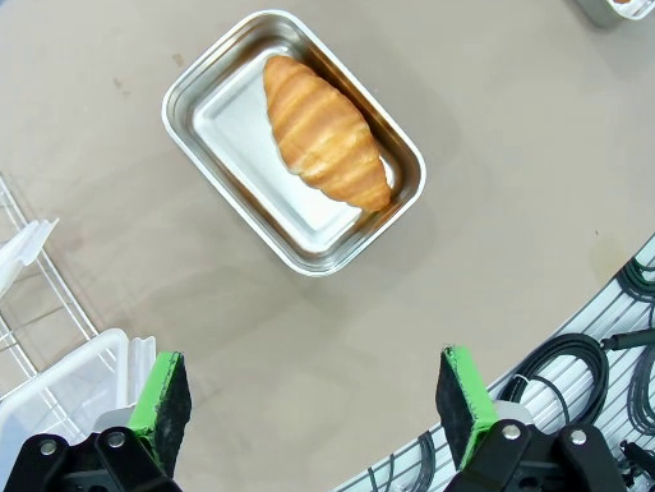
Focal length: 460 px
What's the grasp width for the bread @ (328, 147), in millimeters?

67 mm

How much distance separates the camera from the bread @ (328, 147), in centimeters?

It's about 34 cm away.

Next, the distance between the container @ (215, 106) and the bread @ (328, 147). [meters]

It's about 0.11 m.

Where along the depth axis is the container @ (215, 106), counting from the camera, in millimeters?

It's roughly 378 mm from the lens.

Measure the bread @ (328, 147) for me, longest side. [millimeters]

127 mm end to end.

